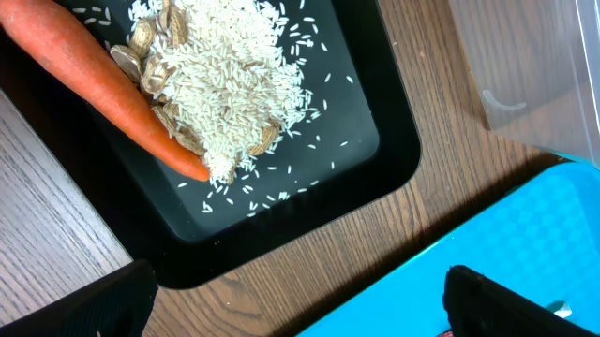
<question>Fingertips to the black tray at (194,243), what's the distance in inches? Leave out the unit.</question>
<answer>5.9</answer>
<question>Lining up with the carrot — what's the left/right and up/down move for the gripper in inches? Leave out the unit. Positive means right and down.</question>
<answer>[-4.9, -2.8]</answer>
<question>How far does the arm still need to advance before the fingertips are even with the carrot in inches? Leave out the unit.</question>
<answer>3.6</answer>
